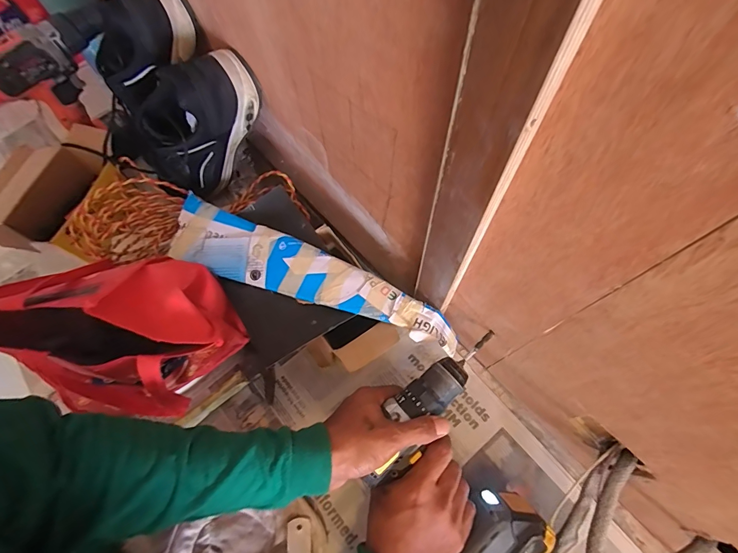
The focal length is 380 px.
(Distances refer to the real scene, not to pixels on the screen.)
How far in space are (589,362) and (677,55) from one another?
0.246 meters

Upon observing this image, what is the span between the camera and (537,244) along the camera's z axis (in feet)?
0.873

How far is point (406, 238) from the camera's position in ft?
1.467

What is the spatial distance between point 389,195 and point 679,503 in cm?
40.2

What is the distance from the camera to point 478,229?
0.278m

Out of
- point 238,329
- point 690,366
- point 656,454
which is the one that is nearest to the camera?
point 690,366

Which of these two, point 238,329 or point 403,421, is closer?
point 403,421

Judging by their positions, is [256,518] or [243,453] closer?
[243,453]

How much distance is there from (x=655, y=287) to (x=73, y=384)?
0.496 m

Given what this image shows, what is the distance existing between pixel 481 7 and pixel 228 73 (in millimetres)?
380

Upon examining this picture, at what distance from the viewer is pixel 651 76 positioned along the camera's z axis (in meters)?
0.144

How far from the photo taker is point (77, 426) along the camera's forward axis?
304mm

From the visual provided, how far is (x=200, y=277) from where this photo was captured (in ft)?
1.446

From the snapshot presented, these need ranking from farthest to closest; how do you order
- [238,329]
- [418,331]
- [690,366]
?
[238,329] → [418,331] → [690,366]

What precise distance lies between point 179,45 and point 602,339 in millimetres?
602

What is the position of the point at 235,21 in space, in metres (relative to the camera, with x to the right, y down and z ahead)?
(-0.147, -0.281, 0.418)

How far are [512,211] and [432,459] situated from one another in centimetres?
27.1

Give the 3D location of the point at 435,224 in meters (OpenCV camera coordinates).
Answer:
(0.056, -0.044, 0.321)

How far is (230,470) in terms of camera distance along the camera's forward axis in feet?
1.069

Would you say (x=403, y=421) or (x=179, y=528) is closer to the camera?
(x=403, y=421)

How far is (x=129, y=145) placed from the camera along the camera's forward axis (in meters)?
0.671

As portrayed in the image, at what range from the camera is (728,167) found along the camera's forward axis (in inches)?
5.71

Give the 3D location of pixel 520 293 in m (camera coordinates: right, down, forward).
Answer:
(0.132, 0.015, 0.329)
